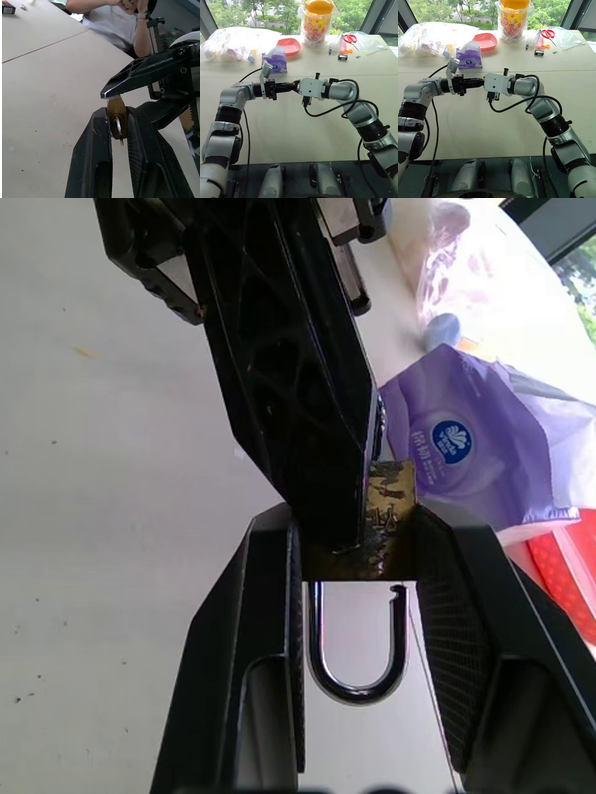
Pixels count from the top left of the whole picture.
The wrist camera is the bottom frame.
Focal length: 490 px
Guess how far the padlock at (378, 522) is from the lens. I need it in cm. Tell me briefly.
9.2 cm.
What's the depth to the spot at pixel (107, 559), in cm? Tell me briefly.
About 17.2 cm from the camera.
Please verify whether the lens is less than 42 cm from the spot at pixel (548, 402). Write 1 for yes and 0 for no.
1
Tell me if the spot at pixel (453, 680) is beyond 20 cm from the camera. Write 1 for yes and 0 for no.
0
